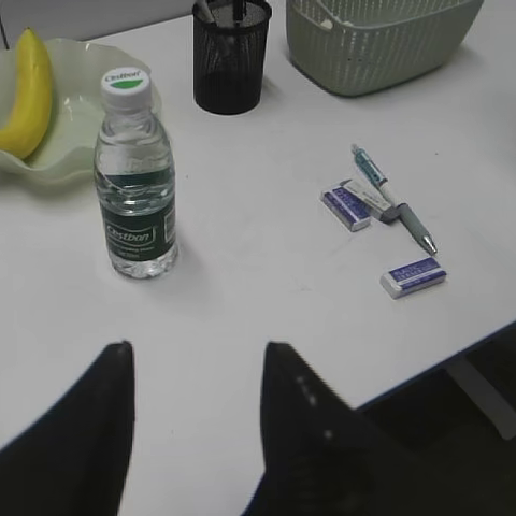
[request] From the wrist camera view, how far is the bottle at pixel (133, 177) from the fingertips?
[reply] Approx. 25.3 centimeters.
